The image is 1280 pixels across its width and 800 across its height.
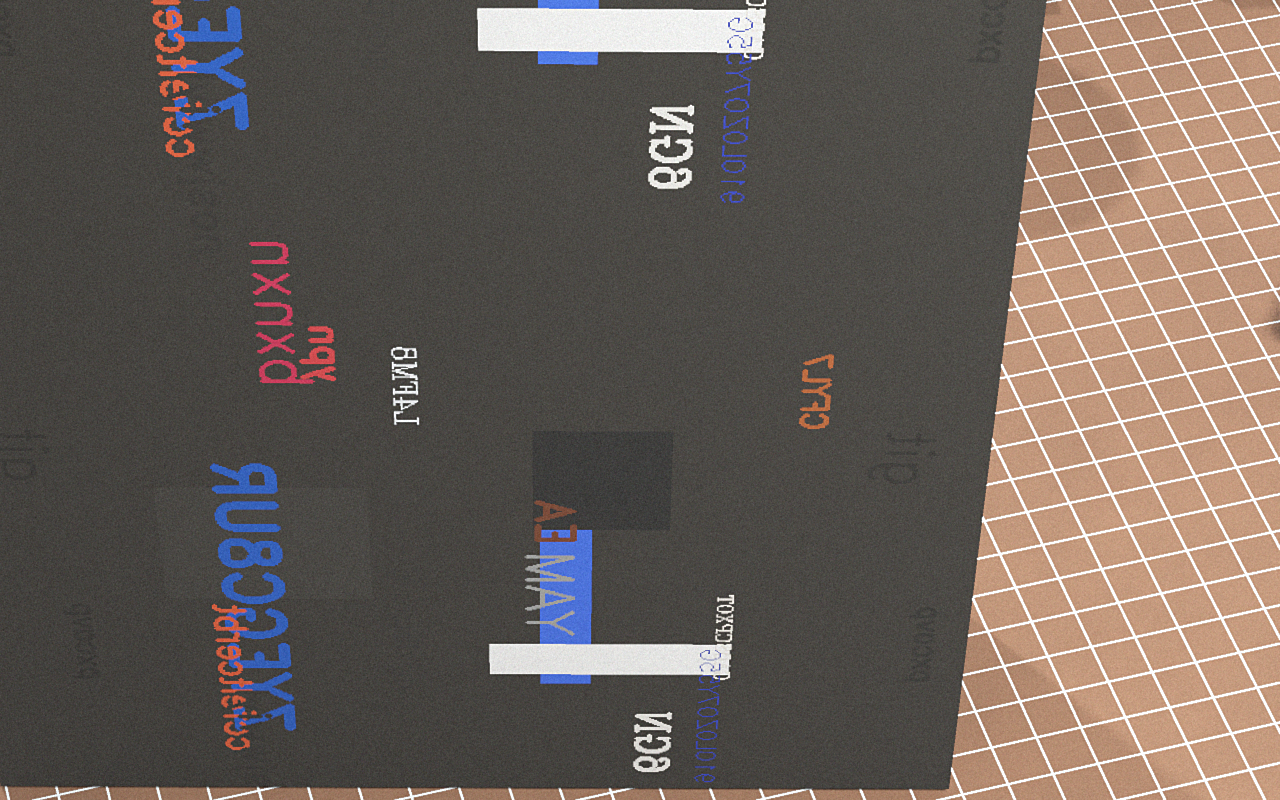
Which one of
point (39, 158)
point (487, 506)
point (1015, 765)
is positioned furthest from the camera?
point (1015, 765)

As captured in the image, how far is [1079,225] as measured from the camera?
97.6cm

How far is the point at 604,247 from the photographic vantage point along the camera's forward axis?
0.727m

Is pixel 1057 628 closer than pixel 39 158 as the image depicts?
No

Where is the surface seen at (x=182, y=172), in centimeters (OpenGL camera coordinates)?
(-8.5, 4.2, -71.2)

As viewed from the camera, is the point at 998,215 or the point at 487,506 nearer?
the point at 998,215

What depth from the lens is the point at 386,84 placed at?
0.696 meters

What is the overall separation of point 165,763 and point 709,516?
0.471 ft

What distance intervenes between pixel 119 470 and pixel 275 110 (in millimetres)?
105

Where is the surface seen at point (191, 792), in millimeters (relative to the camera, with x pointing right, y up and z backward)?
(-99, -87, -848)

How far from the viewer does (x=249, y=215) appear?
2.362 feet

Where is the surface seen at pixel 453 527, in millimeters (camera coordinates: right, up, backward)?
(-38, -26, -785)

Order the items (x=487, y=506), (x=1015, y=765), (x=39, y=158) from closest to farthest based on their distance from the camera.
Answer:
1. (x=39, y=158)
2. (x=487, y=506)
3. (x=1015, y=765)

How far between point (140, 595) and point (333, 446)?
2.47 inches

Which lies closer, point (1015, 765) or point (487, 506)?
point (487, 506)

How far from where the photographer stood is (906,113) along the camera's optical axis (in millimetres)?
702

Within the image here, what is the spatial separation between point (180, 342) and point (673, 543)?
11.4cm

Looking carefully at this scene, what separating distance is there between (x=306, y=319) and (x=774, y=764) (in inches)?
6.67

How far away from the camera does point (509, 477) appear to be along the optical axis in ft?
2.540

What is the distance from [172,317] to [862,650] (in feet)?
0.563

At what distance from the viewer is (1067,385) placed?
937 millimetres

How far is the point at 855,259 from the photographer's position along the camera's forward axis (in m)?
0.730

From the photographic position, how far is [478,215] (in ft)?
2.364
